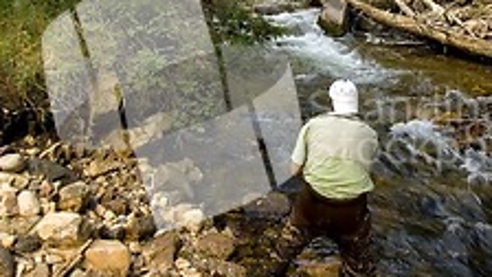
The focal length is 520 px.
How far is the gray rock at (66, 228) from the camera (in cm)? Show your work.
Endpoints: (35, 230), (90, 230)
Physical size ≈ 37.0 cm
Size in pixels = 90 - 35 = 55 px
Distance = focal length * physical size / size in pixels = 520 * 37.0 / 55 = 349.8 cm
